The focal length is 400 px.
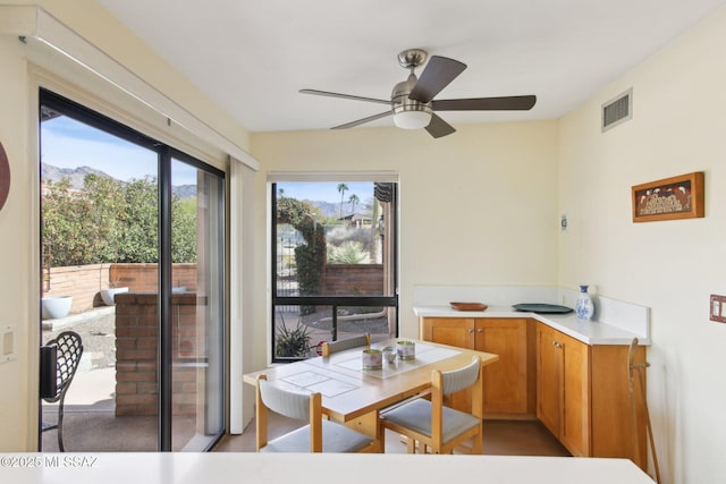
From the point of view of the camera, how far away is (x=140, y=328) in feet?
7.16

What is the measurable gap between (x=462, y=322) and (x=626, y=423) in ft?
3.88

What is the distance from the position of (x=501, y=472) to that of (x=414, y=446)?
5.96ft

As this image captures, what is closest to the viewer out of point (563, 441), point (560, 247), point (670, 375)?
point (670, 375)

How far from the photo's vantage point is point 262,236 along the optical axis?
3.64 meters

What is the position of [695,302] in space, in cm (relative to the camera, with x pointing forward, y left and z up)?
(196, -164, -30)

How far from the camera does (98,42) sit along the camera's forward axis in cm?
168

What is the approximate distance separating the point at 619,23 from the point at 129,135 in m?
2.49

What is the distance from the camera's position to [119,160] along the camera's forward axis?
202 cm

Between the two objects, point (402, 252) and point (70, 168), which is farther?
point (402, 252)

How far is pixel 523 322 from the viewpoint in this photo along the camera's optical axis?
10.2ft

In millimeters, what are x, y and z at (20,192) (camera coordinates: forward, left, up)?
(1365, 1174, 171)

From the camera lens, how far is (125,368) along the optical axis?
2.09 metres

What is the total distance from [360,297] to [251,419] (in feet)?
4.55

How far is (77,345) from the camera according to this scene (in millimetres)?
1736

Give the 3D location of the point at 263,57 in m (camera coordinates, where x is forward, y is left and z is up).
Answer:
(2.20, 0.55, 1.02)

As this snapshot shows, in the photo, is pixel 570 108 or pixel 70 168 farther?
pixel 570 108

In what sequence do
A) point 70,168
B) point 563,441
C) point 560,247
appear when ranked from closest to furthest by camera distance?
point 70,168 < point 563,441 < point 560,247

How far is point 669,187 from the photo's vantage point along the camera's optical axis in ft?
6.93

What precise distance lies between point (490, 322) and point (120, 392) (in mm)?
2492

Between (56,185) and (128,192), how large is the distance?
49 cm

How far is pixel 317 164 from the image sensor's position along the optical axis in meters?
3.64

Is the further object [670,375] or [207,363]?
[207,363]
